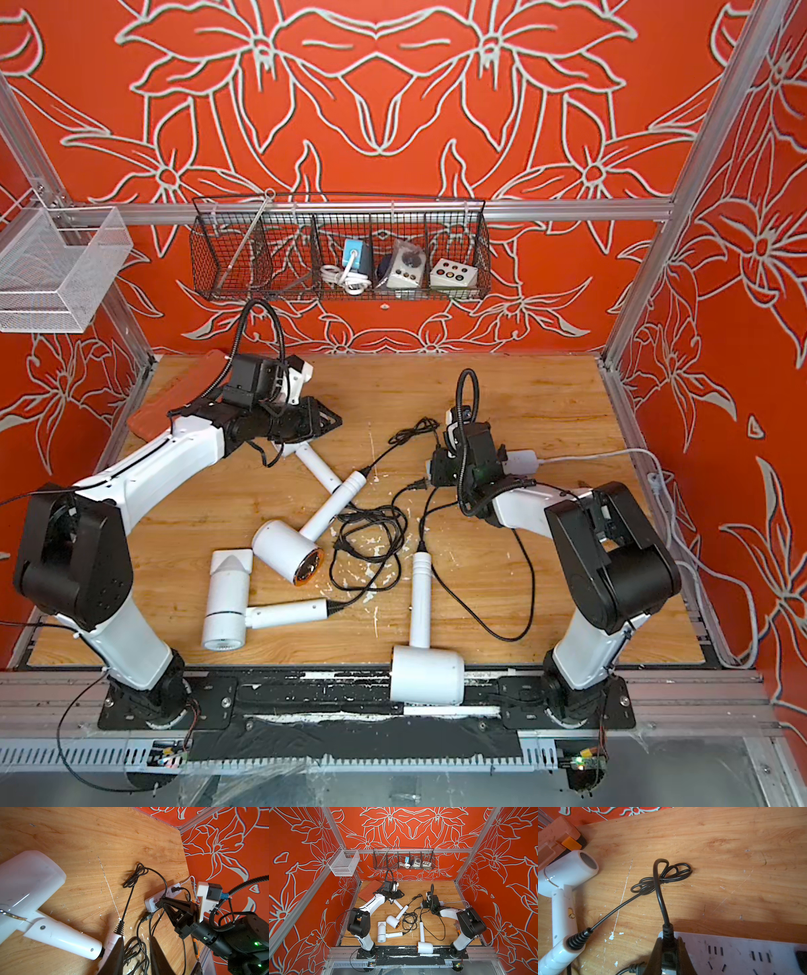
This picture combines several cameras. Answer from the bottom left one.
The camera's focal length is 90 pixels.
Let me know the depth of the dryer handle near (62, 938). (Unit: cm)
15.3
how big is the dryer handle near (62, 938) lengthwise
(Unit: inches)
4.6
